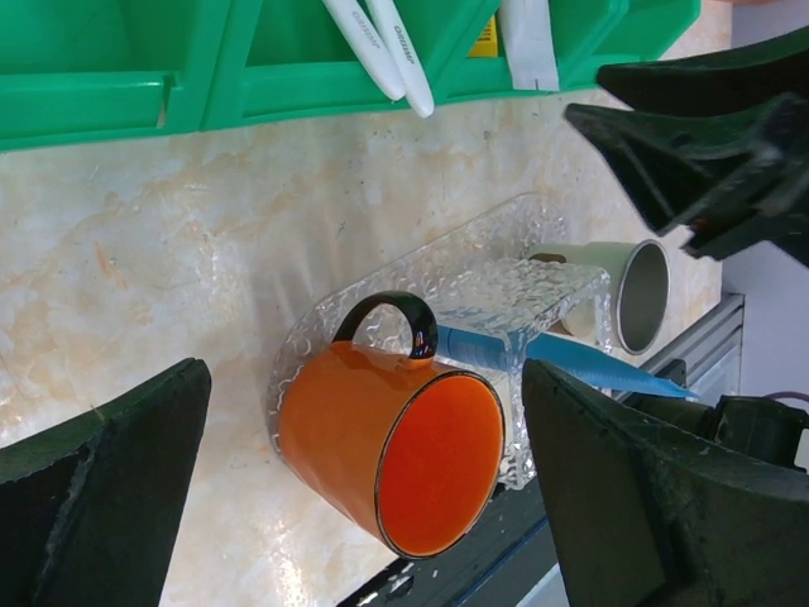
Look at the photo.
- Relative to the gripper, is the orange steel-lined mug positioned on the left or the right in this image?
= right
- Is it true that advancing the gripper 1.2cm would make its fingertips undershoot the orange steel-lined mug? Answer yes or no.
= Yes
- which way does the green plastic compartmented bin at (114,79) need to move to get to the orange steel-lined mug? left or right?
= right
